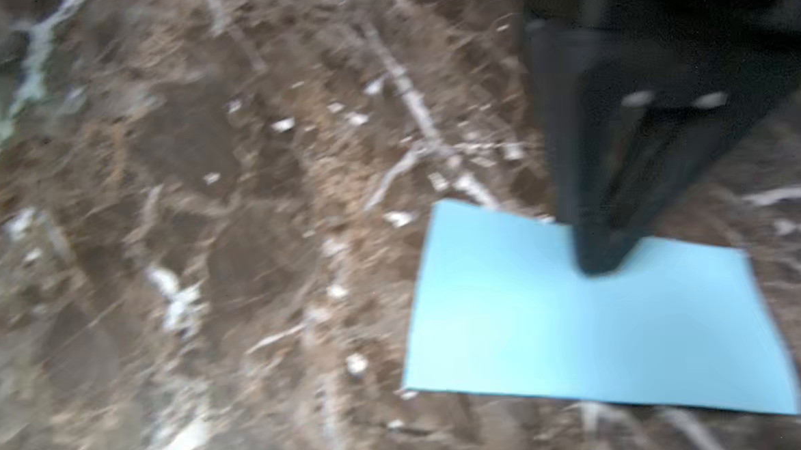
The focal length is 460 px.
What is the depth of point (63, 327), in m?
0.15
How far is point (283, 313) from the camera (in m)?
0.15
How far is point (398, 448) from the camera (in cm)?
13.5
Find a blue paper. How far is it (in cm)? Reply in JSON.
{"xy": [661, 332], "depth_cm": 15.5}
